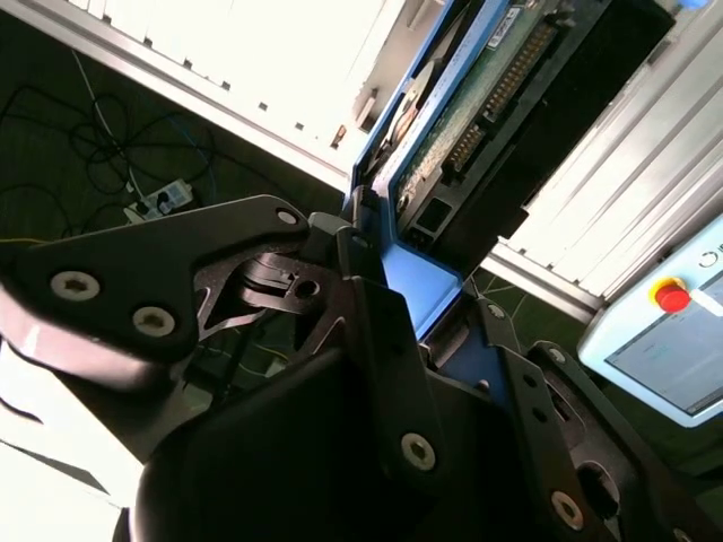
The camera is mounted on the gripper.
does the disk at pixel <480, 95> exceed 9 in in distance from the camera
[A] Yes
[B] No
B
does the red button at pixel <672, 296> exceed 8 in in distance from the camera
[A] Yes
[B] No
A
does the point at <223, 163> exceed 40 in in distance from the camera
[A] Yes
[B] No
A
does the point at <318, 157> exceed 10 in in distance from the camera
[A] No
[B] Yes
B
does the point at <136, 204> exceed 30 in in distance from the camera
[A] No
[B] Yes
B
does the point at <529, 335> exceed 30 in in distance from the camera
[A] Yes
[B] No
A
